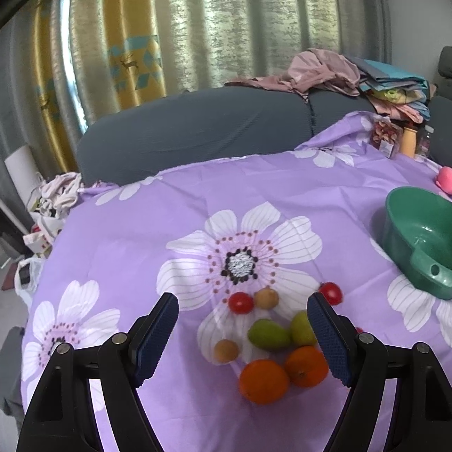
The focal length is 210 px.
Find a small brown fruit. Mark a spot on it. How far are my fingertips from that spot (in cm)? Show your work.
Where the fingertips would meet: pixel (244, 294), depth ~ 13.1 cm
Small brown fruit: pixel (266, 298), depth ~ 23.5 cm
Forward = object depth - fingertip depth = 23.5 - 13.1 = 10.4 cm
Right of the fingertips ~ 2.4 cm
Down from the fingertips ~ 3.3 cm
Distance = sqrt(forward**2 + right**2 + down**2) = sqrt(10.4**2 + 2.4**2 + 3.3**2) = 11.2 cm
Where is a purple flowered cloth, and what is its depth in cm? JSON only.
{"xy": [297, 220], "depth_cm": 31.0}
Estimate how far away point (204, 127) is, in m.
0.542
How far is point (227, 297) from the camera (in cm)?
25.7
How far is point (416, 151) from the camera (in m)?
0.576
